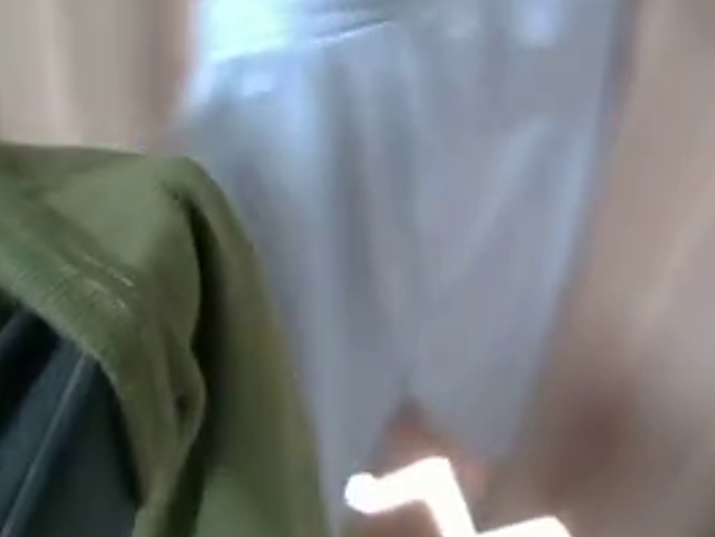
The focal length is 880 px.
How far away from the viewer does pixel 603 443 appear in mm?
1092

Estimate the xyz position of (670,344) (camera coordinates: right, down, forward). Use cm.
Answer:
(34.1, 8.3, 92.9)

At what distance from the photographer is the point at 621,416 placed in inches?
41.06

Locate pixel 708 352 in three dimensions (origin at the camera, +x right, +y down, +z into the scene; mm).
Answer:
(378, 91, 916)

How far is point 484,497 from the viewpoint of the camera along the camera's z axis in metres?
1.215

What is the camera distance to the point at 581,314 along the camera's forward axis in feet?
3.131

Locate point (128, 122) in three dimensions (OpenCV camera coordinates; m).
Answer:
(-0.244, -0.157, 0.992)

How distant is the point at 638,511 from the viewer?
114.7 centimetres

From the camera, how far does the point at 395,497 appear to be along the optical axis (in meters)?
1.213

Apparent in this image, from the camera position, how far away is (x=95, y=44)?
0.923 metres

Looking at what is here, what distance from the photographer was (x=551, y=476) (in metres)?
1.192

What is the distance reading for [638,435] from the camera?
41.51 inches
